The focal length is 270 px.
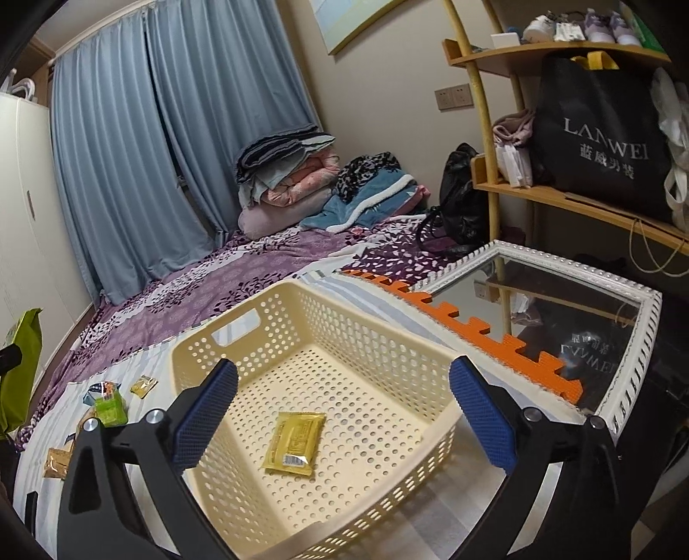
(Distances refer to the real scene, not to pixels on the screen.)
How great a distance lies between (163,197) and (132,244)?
367mm

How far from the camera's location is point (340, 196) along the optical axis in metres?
1.23

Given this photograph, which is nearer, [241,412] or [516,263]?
[241,412]

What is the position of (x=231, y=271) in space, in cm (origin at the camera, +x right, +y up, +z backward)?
(-49.4, 5.5, -109.9)

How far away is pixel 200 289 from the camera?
3.352 ft

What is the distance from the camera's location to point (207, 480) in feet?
0.41

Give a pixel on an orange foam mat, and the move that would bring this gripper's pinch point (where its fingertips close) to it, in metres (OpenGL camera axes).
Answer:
(474, 332), offset (0.168, -0.026, -0.180)

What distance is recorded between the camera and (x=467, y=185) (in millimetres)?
648

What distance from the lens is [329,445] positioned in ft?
0.75

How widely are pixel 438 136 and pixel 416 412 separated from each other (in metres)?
1.04

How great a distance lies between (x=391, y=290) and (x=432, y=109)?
0.86 meters

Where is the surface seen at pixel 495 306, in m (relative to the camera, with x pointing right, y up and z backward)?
(0.233, -0.035, -0.359)

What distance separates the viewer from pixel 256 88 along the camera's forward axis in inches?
53.02

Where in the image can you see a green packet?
(111, 409)

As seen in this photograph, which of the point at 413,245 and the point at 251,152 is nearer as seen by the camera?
the point at 413,245

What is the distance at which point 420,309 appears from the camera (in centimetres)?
38.7

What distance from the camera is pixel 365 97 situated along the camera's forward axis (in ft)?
3.75

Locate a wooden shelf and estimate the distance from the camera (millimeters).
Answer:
[560,194], 391 millimeters

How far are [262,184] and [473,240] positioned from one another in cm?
104.1

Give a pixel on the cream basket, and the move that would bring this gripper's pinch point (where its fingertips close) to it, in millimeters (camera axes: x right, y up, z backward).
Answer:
[373, 323], offset (24, 3, -94)

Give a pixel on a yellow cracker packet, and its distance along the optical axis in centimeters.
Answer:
[295,442], 22.9 centimeters

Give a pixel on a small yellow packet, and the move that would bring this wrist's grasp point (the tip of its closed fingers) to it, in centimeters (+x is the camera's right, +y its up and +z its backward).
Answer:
(144, 384), offset (-39.1, -16.1, -25.5)

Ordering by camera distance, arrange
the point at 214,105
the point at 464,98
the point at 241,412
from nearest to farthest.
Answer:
1. the point at 241,412
2. the point at 464,98
3. the point at 214,105
